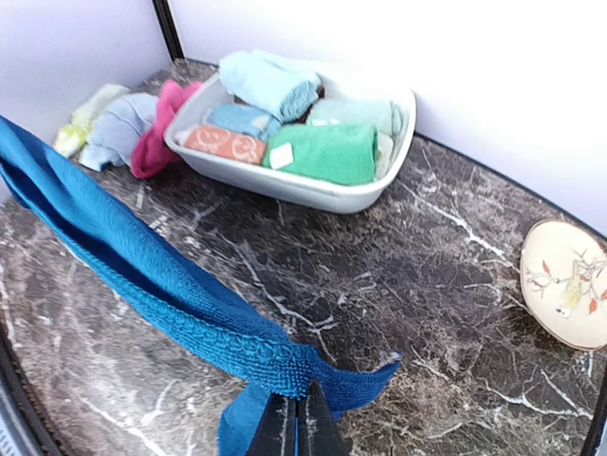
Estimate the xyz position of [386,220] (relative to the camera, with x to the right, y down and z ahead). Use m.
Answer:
(0.127, -0.011, 0.437)

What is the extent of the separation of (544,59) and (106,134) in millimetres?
731

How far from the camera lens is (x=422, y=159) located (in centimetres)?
49.8

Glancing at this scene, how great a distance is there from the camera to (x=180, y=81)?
700 millimetres

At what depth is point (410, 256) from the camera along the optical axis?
404 millimetres

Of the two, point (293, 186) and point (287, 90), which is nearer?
point (293, 186)

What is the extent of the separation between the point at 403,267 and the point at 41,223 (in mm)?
629

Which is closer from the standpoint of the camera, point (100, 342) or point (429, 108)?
point (100, 342)

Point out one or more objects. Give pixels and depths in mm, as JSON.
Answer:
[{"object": "round tan patterned plate", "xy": [569, 280], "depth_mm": 345}]

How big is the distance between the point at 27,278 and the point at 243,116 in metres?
0.47

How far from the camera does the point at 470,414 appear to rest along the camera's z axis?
0.29m

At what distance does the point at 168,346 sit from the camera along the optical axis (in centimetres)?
36.0

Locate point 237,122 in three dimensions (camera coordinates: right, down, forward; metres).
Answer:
(-0.091, -0.169, 0.495)

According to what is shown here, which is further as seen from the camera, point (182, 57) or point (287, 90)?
point (182, 57)

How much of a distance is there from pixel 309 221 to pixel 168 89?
311mm

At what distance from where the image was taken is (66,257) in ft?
1.45

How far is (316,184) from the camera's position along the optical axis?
377 millimetres

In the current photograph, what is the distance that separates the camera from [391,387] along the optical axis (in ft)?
1.04
